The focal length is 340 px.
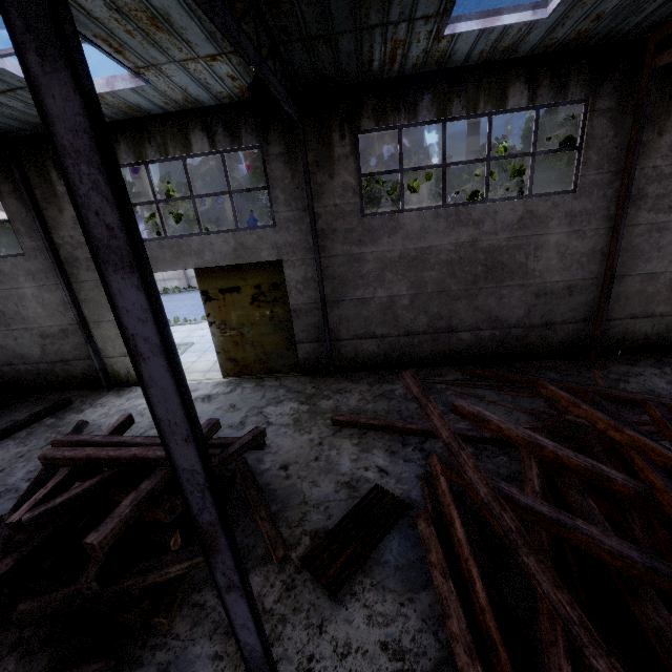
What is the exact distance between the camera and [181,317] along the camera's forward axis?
2019 centimetres

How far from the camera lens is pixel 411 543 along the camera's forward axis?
18.0ft

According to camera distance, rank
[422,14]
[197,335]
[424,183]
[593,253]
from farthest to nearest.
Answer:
[424,183], [197,335], [593,253], [422,14]

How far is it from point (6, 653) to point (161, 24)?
31.6 ft

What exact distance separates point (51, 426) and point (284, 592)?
9334 mm

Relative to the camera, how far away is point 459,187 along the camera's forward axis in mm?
24828

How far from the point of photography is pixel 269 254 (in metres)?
9.86

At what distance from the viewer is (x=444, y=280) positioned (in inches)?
385

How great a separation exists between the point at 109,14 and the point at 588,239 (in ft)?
36.9

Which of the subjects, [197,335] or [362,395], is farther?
[197,335]

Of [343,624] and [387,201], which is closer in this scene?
[343,624]

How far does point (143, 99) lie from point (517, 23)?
808 cm

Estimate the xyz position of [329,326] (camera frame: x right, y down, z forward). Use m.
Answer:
(-0.21, -0.31, 10.57)

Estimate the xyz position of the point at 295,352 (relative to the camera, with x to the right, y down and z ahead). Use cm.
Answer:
(-135, 54, 1125)

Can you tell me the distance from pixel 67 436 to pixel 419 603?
660cm

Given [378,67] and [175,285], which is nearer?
[378,67]

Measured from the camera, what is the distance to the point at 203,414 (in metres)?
9.80

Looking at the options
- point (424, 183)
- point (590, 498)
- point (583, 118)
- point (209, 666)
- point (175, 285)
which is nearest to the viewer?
point (209, 666)

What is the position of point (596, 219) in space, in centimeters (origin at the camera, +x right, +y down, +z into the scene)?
(690, -307, 889)

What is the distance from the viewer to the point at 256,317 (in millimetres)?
10875

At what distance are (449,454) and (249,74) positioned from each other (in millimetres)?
8495

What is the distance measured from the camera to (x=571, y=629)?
3.38 m

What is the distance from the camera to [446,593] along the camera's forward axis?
14.0 feet
